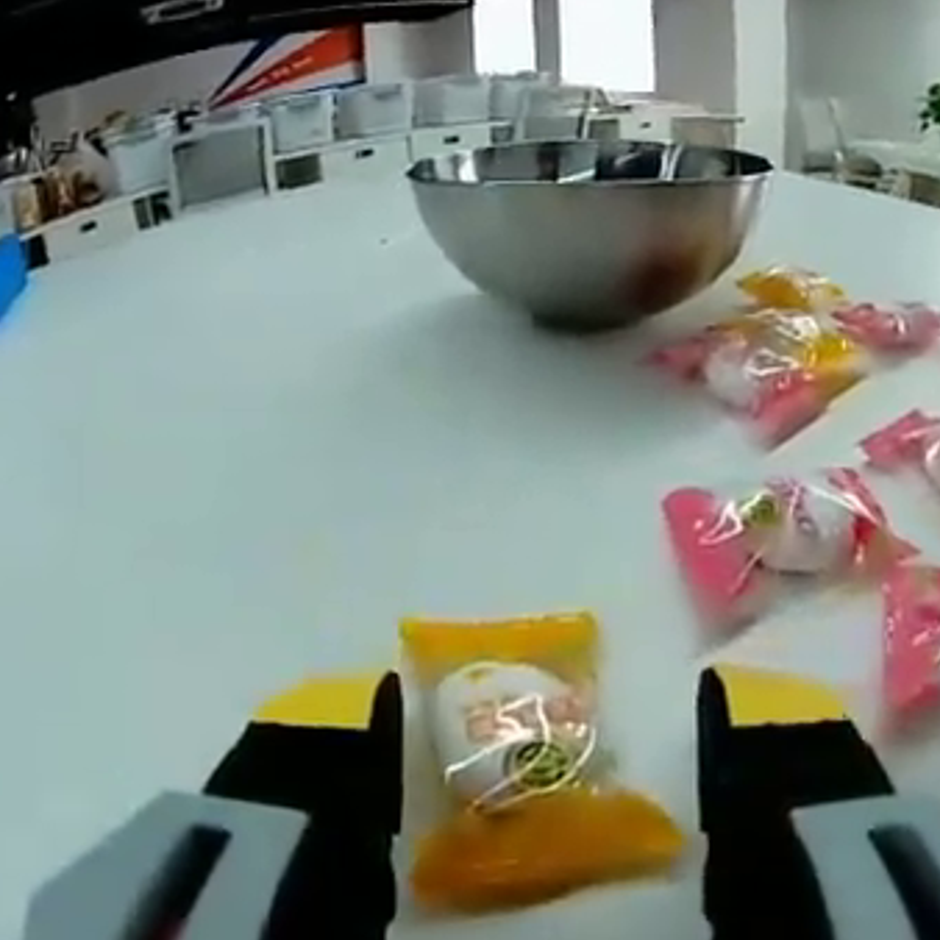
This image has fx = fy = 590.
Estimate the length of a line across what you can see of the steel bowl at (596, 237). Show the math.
True size: about 14.9 cm
Edge pixels: (432, 235), (746, 235)
Size in pixels = 746 - 432 = 314 px
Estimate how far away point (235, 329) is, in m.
0.35
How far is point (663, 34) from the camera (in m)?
3.99
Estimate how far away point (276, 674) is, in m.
0.13
